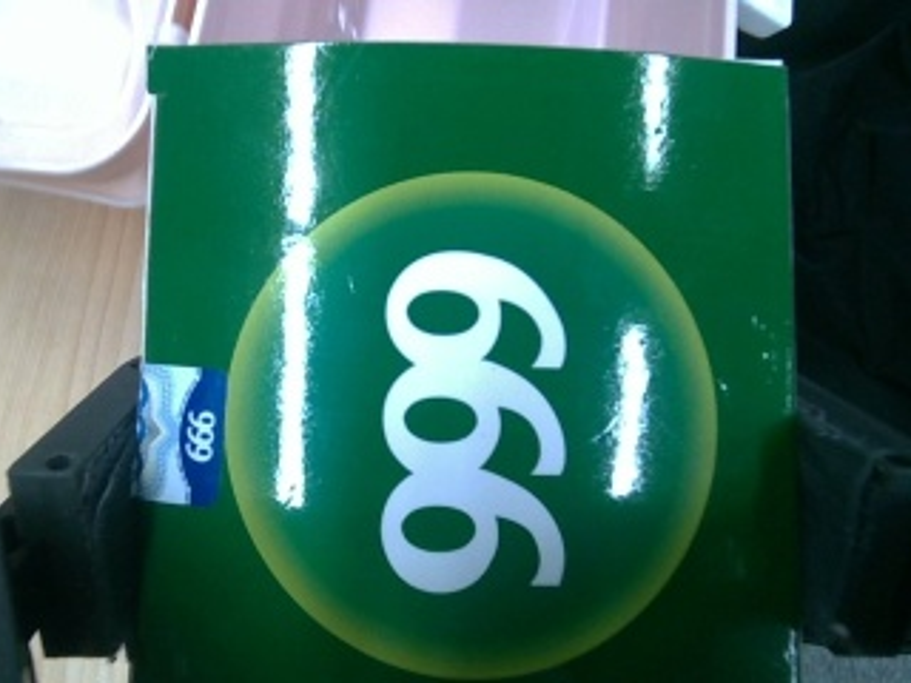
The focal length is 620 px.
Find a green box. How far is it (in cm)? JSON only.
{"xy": [465, 490], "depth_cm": 7.0}
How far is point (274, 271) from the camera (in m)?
0.07
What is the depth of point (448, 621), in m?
0.07
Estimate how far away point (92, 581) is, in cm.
6.5
